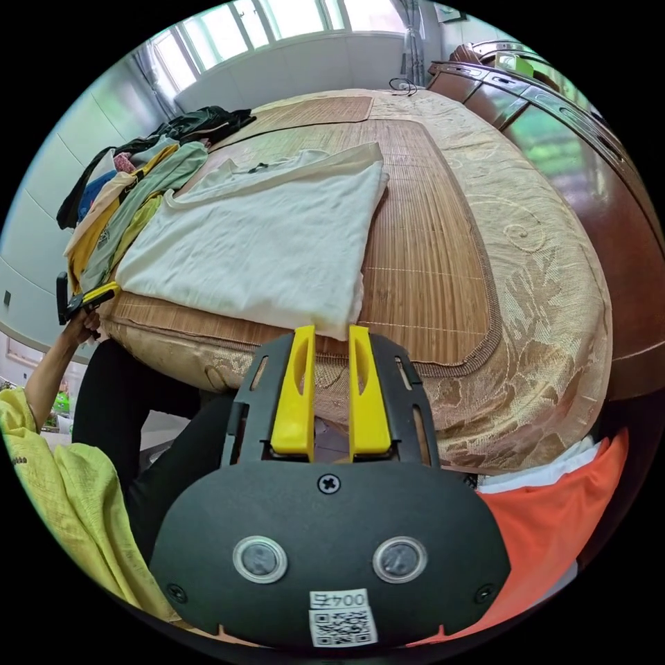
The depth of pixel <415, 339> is 17.7 cm.
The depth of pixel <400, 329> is 18.2 cm.
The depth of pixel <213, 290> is 22.8 cm.
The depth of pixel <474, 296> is 17.5 cm.
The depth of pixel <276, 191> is 26.4 cm.
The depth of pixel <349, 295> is 17.9 cm.
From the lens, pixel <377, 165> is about 24.3 cm away.
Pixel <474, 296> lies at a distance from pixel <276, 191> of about 33.1 cm.
